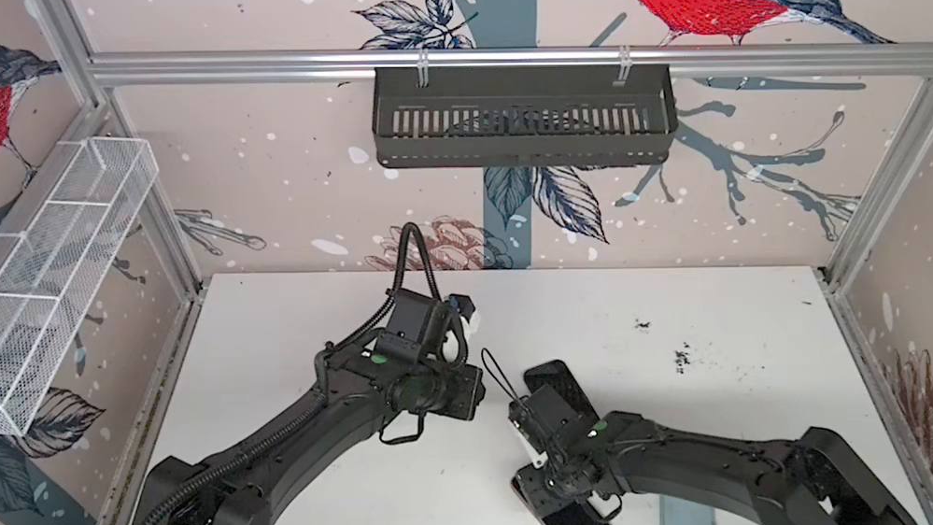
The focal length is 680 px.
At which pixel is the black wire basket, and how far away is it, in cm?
(419, 120), 95.8 cm
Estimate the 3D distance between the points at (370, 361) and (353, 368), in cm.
2.1
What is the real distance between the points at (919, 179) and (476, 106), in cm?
69.1
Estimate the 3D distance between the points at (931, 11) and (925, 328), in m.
0.473
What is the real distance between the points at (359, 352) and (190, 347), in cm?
59.9
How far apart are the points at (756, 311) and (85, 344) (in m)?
1.077
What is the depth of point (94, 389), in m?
1.002
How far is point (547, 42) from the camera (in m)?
0.958
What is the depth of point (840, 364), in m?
1.113
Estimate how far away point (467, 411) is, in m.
0.801
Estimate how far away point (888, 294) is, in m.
1.127
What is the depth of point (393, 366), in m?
0.662
